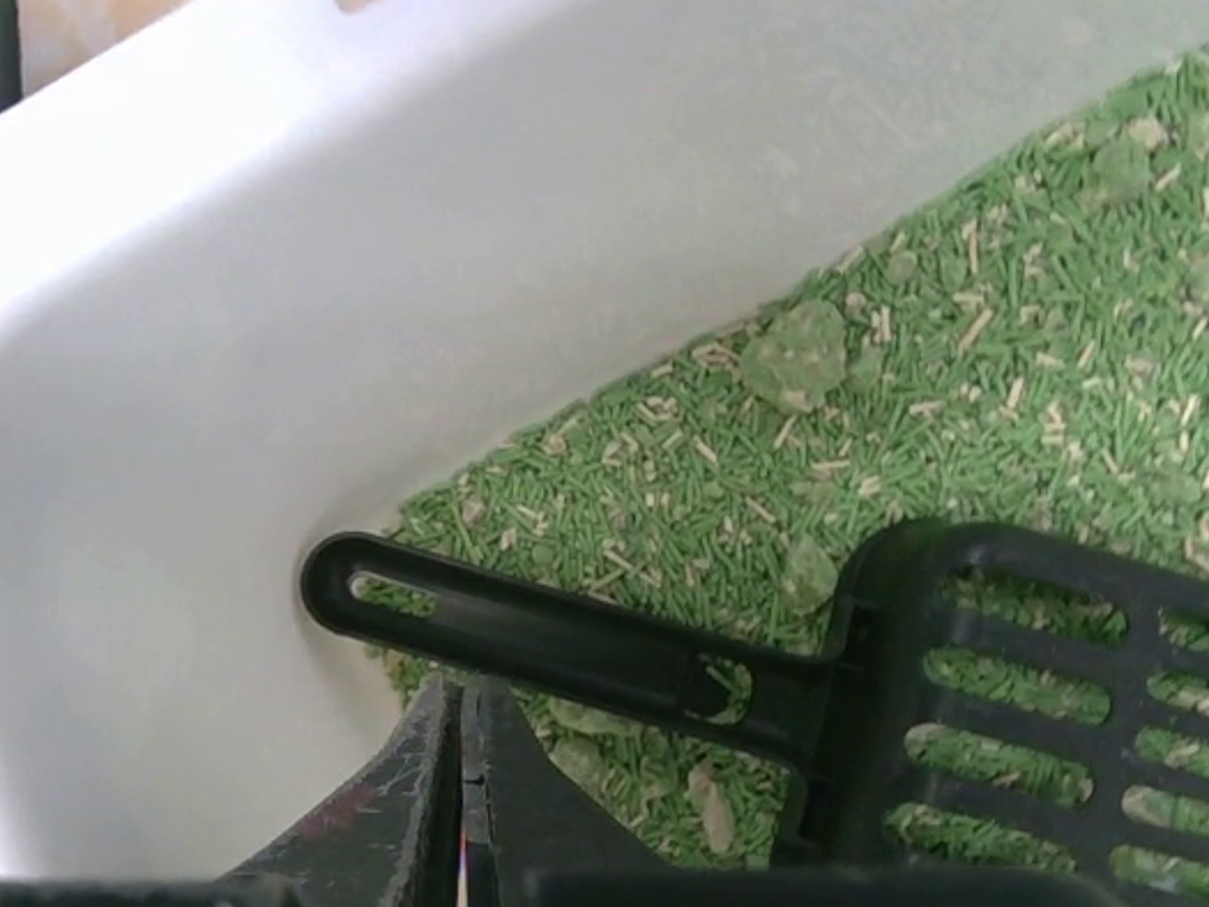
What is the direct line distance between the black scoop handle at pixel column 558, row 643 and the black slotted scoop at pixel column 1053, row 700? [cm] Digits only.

10

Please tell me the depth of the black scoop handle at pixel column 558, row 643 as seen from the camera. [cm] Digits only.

22

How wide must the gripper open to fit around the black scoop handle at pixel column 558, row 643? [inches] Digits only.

1

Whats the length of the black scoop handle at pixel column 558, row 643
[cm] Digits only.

12

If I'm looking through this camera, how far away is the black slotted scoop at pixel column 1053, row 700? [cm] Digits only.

20

